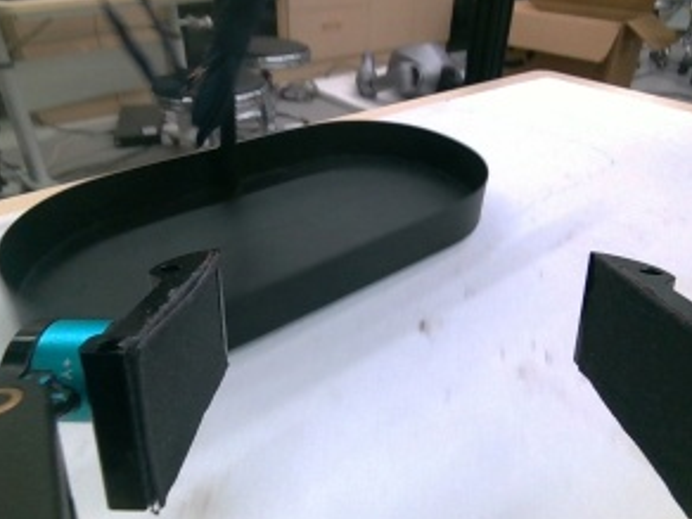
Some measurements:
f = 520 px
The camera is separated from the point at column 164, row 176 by 34 centimetres.
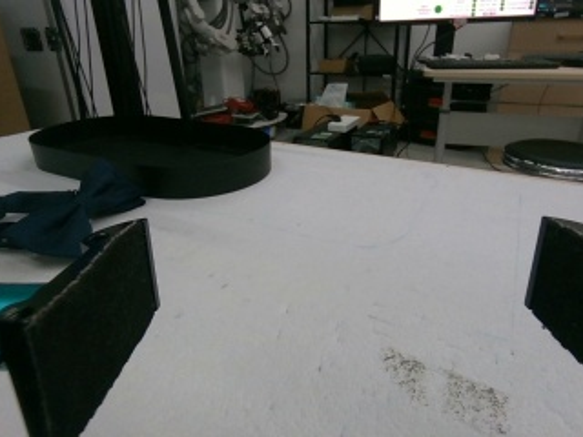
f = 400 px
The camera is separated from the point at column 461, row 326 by 19 centimetres.
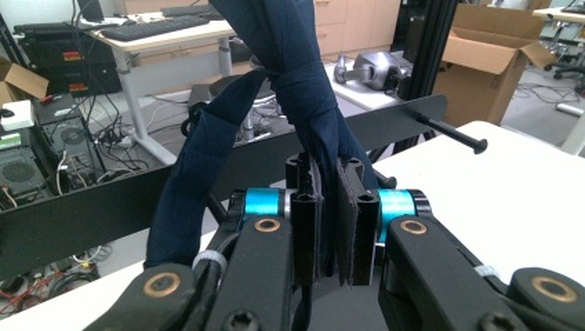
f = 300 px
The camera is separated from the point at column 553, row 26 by 331 centimetres.
